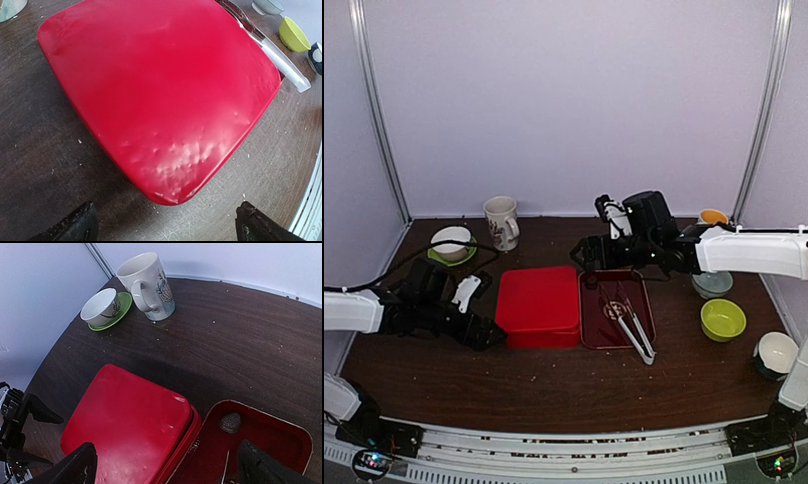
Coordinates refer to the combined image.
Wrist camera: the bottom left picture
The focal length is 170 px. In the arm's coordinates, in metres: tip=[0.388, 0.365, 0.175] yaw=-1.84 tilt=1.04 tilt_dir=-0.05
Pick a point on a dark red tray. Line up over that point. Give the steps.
Dark red tray: at (297, 436)
Where the gripper would land: (205, 456)
Gap right in the picture ≈ 0.140 m
Gap up in the picture ≈ 0.001 m
Picture right, in the arm's axes = (cos(yaw), sin(yaw)) = (cos(-1.84), sin(-1.84)) = (-0.266, -0.964)
Picture up, in the arm's axes = (-sin(yaw), cos(yaw)) = (0.964, -0.266)
Move = gap right × picture right + gap up × picture up = 0.140 × (-0.266, -0.964) + 0.001 × (0.964, -0.266) = (-0.036, -0.135) m
New position = tip + move = (0.388, 0.365) + (-0.036, -0.135) = (0.352, 0.230) m
Length of the move = √((-0.036)² + (-0.135)²) = 0.140 m
Lined up before moving (within 0.02 m)? 0.140 ≥ 0.02, so no
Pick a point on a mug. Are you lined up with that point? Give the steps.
Mug: at (148, 285)
Where the gripper would land: (205, 456)
Gap right in the picture ≈ -0.047 m
Gap up in the picture ≈ 0.280 m
Picture right, in the arm's axes = (cos(yaw), sin(yaw)) = (cos(-1.84), sin(-1.84)) = (-0.266, -0.964)
Picture up, in the arm's axes = (-sin(yaw), cos(yaw)) = (0.964, -0.266)
Move = gap right × picture right + gap up × picture up = -0.047 × (-0.266, -0.964) + 0.280 × (0.964, -0.266) = (0.282, -0.029) m
New position = tip + move = (0.388, 0.365) + (0.282, -0.029) = (0.670, 0.336) m
Length of the move = √(0.282² + (-0.029)²) = 0.283 m
Lined up (within 0.02 m)? 0.283 ≥ 0.02, so no
